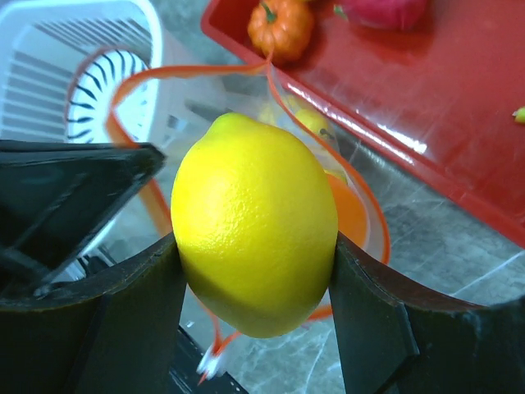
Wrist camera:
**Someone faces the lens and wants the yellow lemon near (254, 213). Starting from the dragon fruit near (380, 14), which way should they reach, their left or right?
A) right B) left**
A)

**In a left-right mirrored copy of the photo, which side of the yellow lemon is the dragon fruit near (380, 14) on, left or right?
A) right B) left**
B)

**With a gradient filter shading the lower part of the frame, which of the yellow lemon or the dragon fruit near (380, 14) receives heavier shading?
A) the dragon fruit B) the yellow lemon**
B)

